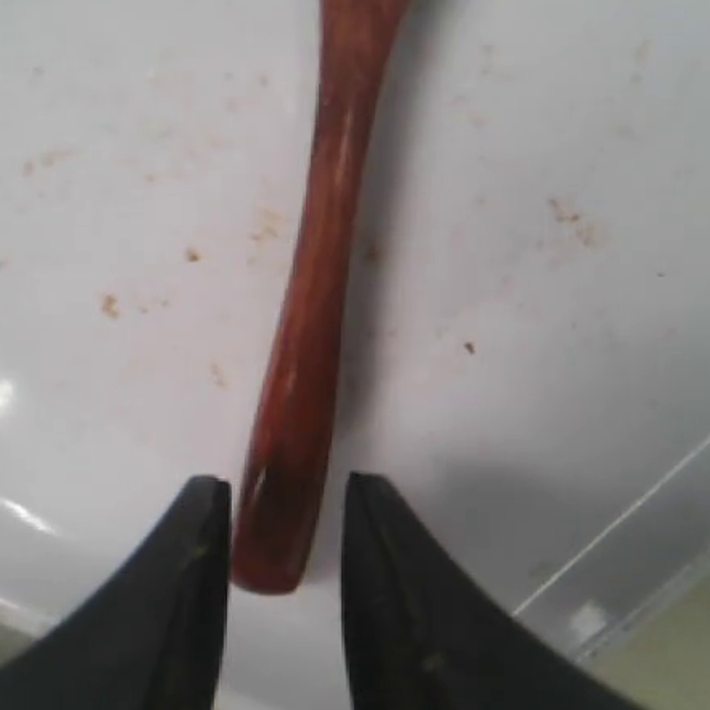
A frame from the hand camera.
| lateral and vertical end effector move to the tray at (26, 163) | left 2 in, then up 2 in |
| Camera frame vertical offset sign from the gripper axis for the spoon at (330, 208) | up |
